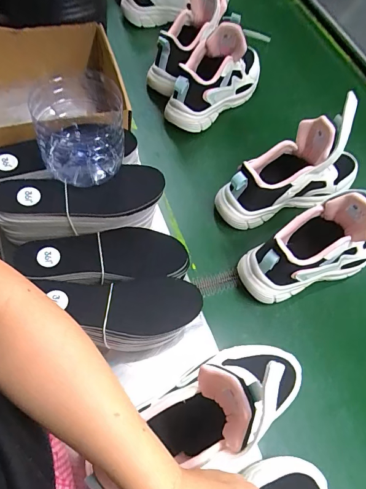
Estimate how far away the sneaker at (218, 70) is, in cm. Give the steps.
Edge pixels: (246, 39), (166, 120)
Actual size parallel to the image plane ≈ 19.9 cm
Apparent size = √((246 - 166)² + (120 - 39)²) = 114 px
Focal length ≈ 360 px
Depth = focal length × actual size / apparent size = 360 × 19.9 / 114 = 62.8 cm
